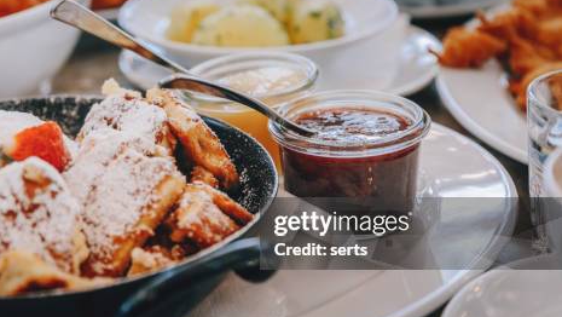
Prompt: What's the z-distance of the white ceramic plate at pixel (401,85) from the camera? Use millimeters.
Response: 695 millimeters or so.

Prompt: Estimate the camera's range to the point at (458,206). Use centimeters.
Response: Maybe 56.0 centimeters.

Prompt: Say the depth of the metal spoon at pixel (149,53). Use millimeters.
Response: The metal spoon at pixel (149,53) sits about 604 millimeters away.

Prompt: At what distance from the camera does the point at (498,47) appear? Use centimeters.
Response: It's roughly 71.7 centimeters from the lens.

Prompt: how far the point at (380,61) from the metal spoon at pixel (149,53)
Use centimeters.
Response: roughly 19.4 centimeters

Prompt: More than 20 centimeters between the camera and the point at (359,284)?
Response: Yes

